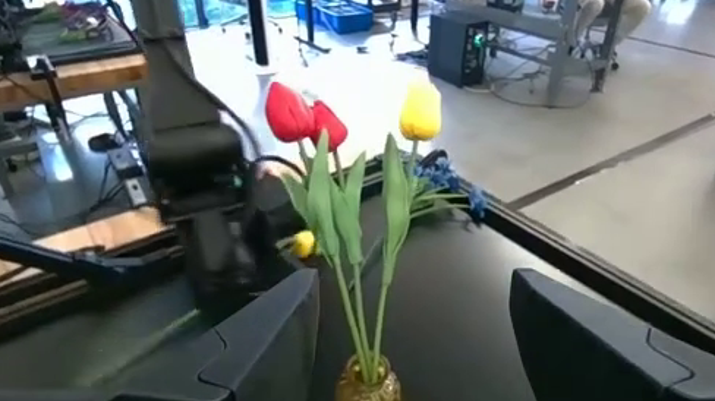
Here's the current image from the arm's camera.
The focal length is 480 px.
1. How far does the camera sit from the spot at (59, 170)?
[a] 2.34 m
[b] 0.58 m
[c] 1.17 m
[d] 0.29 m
[a]
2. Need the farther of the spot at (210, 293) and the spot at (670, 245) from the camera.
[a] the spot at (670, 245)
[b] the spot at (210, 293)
[a]
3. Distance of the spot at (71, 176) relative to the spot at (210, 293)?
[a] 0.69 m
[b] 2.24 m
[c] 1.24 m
[b]
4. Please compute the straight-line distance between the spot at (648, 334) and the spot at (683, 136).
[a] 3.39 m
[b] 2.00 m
[a]
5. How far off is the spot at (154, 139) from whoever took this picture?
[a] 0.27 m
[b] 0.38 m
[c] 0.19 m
[b]
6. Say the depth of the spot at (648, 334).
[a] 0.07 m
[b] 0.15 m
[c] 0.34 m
[a]
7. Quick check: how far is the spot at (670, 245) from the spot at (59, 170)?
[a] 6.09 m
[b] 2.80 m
[b]
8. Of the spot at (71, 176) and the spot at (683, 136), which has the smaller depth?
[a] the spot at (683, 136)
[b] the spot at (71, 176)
[b]
